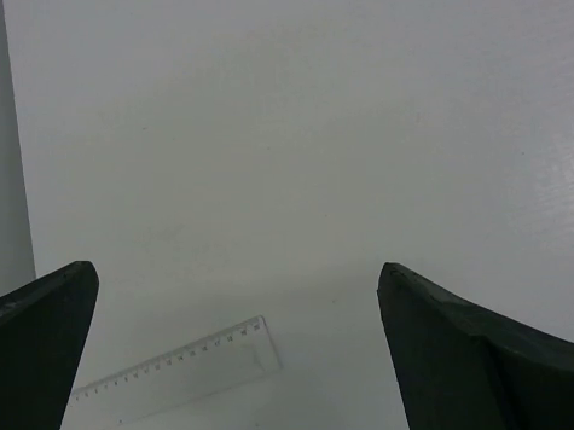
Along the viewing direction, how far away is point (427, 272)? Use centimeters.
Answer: 24.5
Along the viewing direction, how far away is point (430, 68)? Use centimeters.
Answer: 25.0
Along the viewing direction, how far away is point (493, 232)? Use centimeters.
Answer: 23.4
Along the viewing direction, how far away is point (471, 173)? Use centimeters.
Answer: 23.9
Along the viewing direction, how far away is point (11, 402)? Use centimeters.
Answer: 9.5
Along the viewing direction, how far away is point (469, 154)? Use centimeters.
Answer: 24.0
